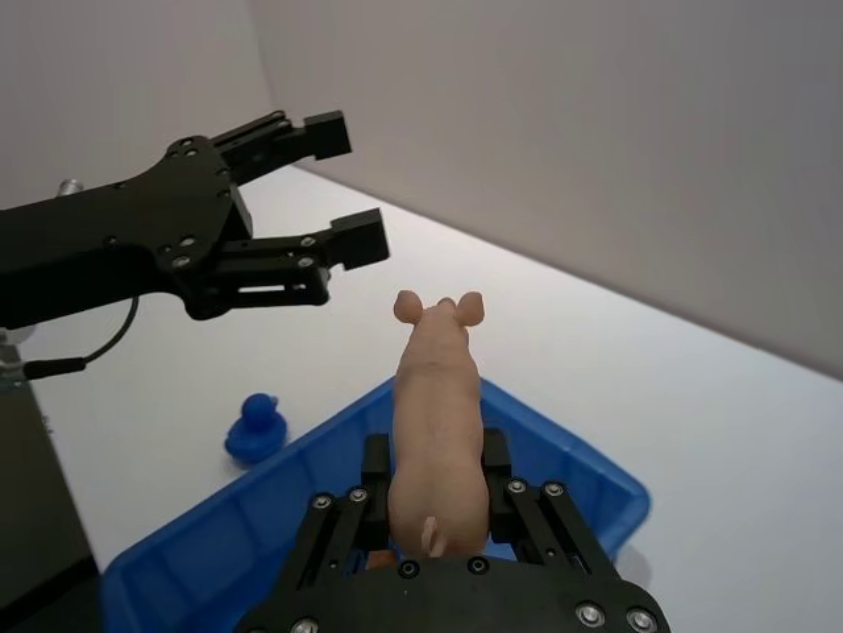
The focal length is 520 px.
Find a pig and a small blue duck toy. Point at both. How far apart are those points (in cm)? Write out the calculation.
Pig: at (437, 388), depth ≈ 15.9 cm
Small blue duck toy: at (257, 427), depth ≈ 39.8 cm
Gap across the image ≈ 14.4 cm
Depth gap = 39.8 − 15.9 = 23.9 cm
Distance = √(gap across the image² + depth gap²) = √(14.4² + 23.9²) = 27.9 cm
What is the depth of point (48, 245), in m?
0.181
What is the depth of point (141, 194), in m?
0.197
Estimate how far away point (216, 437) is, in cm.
43.5
